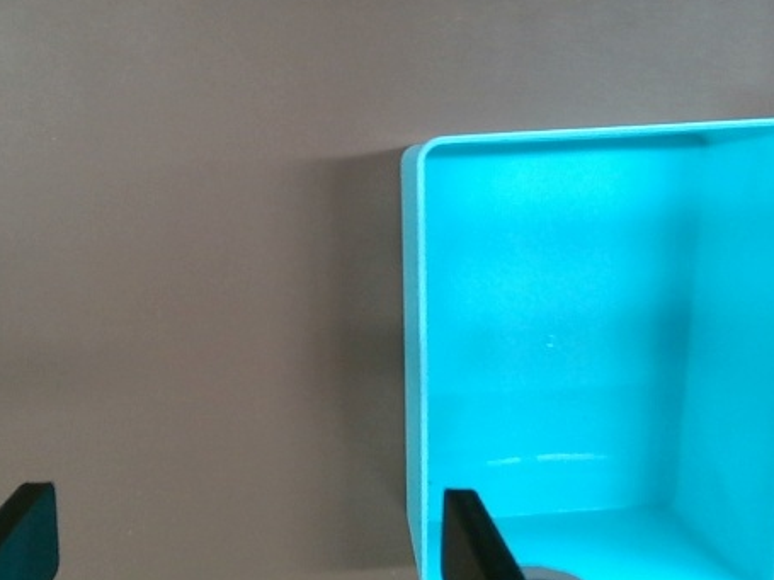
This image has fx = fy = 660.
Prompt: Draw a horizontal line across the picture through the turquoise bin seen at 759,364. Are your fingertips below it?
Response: yes

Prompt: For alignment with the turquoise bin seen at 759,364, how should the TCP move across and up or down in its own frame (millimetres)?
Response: right by 326mm, down by 41mm

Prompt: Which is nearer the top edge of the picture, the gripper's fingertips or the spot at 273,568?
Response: the gripper's fingertips

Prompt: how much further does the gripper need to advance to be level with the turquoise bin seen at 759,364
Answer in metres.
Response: 0.272m

